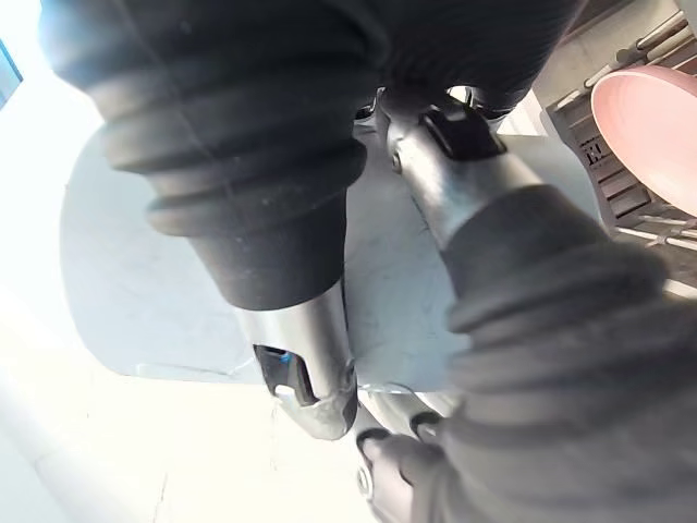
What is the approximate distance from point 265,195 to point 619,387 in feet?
0.213

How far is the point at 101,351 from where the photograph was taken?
82 millimetres

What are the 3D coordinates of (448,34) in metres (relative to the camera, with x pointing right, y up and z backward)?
(0.021, 0.047, -0.063)

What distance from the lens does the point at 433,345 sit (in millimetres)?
88

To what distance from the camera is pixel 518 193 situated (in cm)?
6.2

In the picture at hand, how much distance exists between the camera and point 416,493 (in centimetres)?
7.6

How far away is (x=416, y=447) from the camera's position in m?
0.083

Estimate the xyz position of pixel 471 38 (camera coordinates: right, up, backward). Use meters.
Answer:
(0.026, 0.047, -0.065)

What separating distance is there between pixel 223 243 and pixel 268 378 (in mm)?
32

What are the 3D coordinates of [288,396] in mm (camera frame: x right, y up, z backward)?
(-12, -27, -74)

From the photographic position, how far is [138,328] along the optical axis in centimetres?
8.3

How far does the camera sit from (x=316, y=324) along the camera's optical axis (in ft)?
0.227

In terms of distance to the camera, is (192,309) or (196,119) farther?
(192,309)

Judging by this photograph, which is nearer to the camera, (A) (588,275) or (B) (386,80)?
(A) (588,275)

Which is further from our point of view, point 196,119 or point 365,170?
point 365,170

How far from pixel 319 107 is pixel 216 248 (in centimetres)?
3.1

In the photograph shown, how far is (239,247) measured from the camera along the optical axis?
0.061m

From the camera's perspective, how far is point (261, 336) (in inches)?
2.74

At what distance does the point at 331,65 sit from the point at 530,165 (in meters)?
0.078

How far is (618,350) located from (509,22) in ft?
0.200

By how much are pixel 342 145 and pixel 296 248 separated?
0.020 metres
